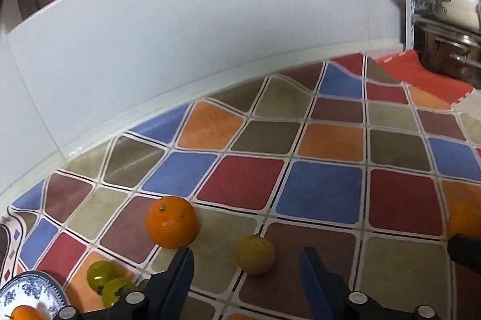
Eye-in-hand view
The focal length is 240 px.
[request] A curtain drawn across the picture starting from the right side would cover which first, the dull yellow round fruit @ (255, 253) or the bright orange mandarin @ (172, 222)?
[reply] the dull yellow round fruit
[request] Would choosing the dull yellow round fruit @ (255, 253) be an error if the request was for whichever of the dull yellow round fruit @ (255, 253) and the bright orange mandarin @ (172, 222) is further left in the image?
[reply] yes
